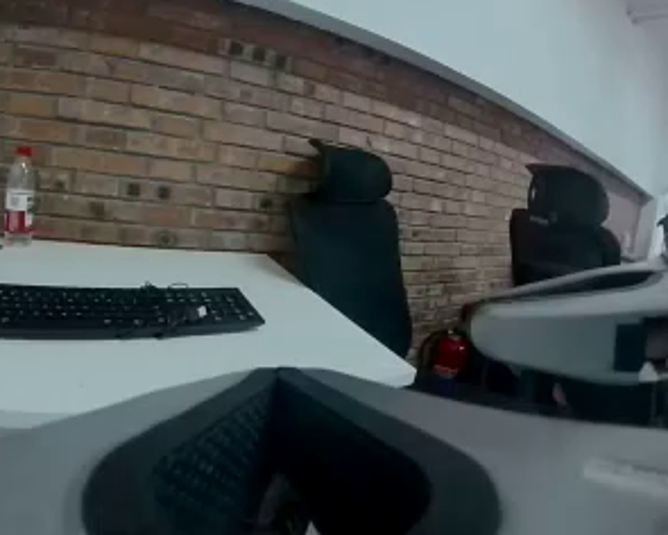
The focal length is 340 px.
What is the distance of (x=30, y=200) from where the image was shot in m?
0.551

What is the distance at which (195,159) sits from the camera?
79.3 cm

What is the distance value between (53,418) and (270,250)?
0.767 m

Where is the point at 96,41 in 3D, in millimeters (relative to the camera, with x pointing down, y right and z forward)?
(-519, -546, 566)

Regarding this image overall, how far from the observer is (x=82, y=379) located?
0.308 meters

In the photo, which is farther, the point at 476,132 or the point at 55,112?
the point at 476,132

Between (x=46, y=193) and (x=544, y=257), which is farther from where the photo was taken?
(x=544, y=257)

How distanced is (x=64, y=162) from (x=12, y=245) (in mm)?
231

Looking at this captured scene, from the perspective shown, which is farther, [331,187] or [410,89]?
[410,89]

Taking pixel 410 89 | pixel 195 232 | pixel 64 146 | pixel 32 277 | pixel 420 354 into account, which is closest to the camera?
pixel 32 277

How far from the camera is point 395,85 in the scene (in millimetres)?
1066

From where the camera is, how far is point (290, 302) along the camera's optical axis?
664 millimetres

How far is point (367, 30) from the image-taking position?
800 mm

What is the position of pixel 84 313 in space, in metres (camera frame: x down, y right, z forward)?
(0.075, -0.330, 0.392)

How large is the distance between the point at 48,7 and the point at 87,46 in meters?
0.141

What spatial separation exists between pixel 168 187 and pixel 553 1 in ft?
6.452

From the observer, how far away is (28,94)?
1.709ft

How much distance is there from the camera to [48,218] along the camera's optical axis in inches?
25.02

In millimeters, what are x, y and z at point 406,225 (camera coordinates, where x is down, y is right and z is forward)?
(-149, 267, 1263)

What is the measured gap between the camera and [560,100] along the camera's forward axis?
1.480 meters

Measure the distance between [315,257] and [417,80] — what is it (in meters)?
0.799

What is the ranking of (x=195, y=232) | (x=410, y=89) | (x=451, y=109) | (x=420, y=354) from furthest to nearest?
(x=420, y=354), (x=451, y=109), (x=410, y=89), (x=195, y=232)

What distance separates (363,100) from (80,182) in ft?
2.820
